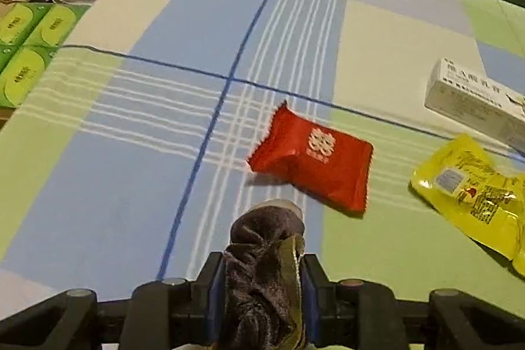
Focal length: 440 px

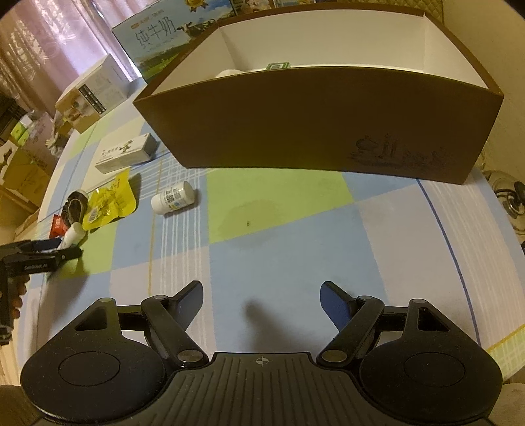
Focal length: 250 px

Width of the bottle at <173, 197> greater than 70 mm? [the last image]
No

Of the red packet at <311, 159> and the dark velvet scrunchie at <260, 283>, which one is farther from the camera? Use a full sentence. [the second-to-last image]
Measured from the camera, the farther of the dark velvet scrunchie at <260, 283> and the red packet at <311, 159> is the red packet.

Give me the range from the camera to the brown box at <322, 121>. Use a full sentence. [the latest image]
From where the picture was taken, the brown box at <322, 121> is about 187 mm away.

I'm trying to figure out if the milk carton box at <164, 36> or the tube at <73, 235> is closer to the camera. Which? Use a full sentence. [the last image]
Between the tube at <73, 235> and the milk carton box at <164, 36>, the nearer to the camera turns out to be the tube.

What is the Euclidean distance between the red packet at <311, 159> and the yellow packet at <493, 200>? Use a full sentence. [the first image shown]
The distance separating the red packet at <311, 159> and the yellow packet at <493, 200> is roughly 118 mm.

